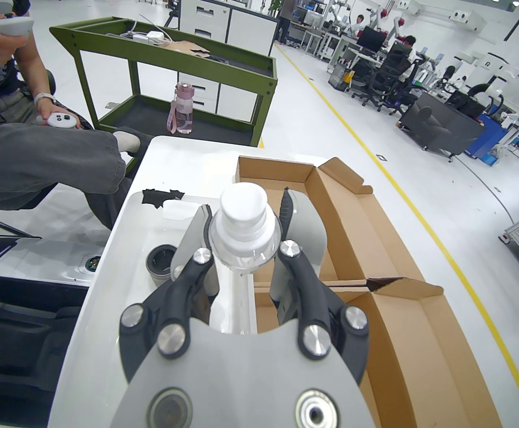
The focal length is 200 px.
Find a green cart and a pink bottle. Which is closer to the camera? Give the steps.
Green cart: pixel (162, 53), depth: about 55.8 cm
Pink bottle: pixel (183, 108), depth: about 86.0 cm
Comparison: 55.8 < 86.0
Closer to the camera: green cart
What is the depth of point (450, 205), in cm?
201.4
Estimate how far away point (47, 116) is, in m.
0.497
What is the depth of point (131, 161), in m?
0.711
